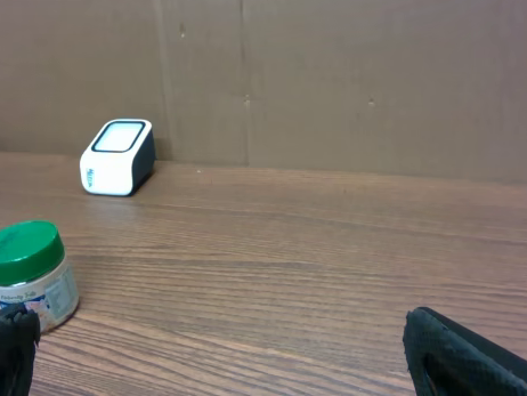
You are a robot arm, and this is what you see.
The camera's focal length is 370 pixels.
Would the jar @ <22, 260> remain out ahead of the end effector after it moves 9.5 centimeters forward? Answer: yes
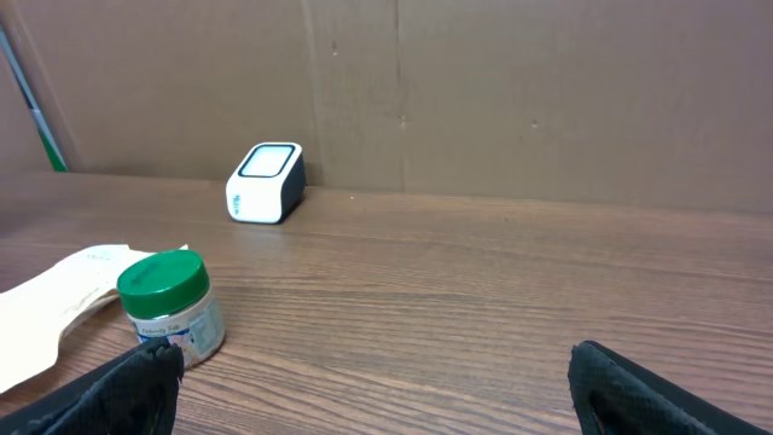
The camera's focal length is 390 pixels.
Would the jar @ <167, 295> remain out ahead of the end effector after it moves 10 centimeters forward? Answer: yes
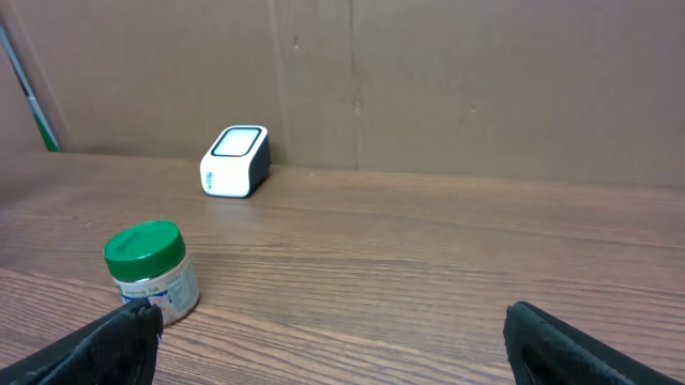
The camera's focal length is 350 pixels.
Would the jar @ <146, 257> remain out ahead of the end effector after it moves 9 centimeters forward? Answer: yes
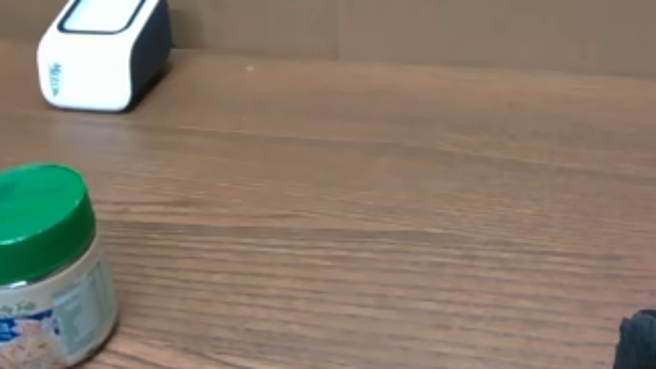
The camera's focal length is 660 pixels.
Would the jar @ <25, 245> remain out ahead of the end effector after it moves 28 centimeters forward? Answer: no
